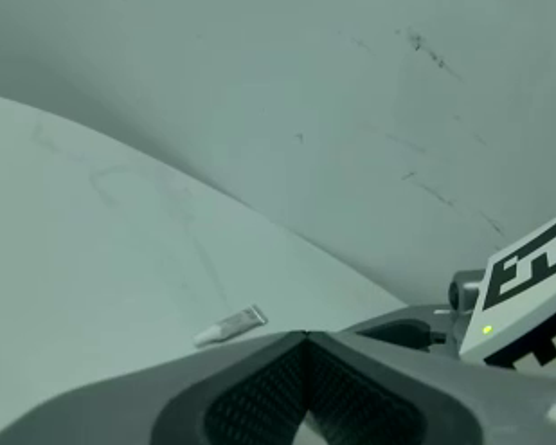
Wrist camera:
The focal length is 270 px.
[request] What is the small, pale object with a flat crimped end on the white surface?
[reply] It looks like a small squeeze tube with a cap.
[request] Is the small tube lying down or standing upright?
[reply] Lying down
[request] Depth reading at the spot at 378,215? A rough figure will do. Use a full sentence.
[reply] The depth of the spot at 378,215 is 15 inches.
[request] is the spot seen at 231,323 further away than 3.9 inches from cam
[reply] yes
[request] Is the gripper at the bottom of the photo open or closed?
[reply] The gripper looks closed or nearly closed, with its fingers meeting at the top.
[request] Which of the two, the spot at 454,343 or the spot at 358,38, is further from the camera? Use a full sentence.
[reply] Looking at the spot at 454,343 and the spot at 358,38, the one further back is the spot at 358,38.
